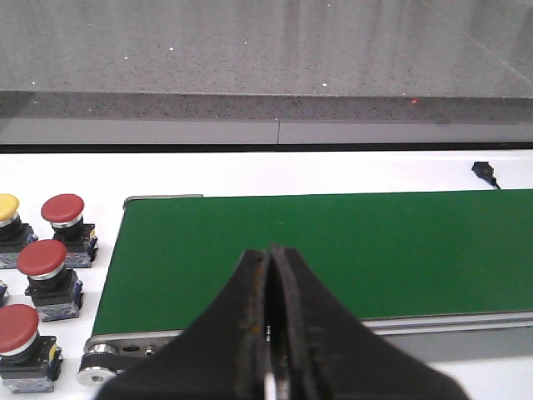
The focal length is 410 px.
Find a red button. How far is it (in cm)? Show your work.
Position in the image: (62, 208)
Edge pixels: (42, 208), (82, 208)
Span in the image = 82 - 42 = 40 px
True span ≈ 3.7 cm
Depth = focal length * true span / span in the image = 410 * 3.7 / 40 = 37.9 cm
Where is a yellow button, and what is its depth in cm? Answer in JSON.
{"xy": [8, 200], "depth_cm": 39.6}
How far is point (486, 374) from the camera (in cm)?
35.8
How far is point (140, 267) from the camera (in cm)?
34.8
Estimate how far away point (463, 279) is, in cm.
35.3
